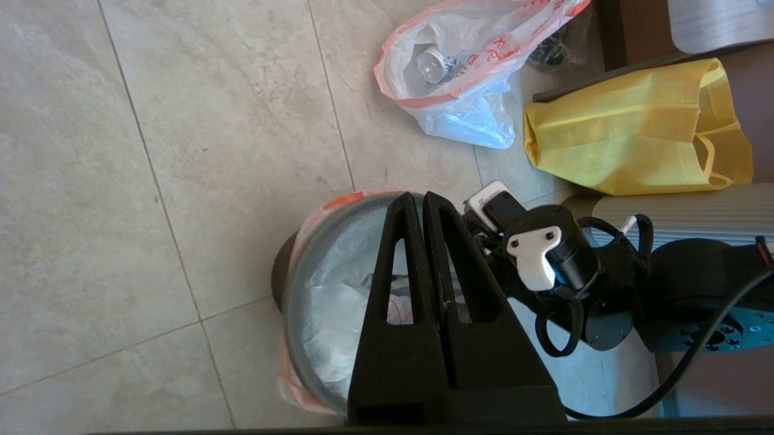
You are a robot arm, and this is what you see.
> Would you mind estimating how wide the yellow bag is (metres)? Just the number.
0.248
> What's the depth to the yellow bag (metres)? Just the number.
0.760
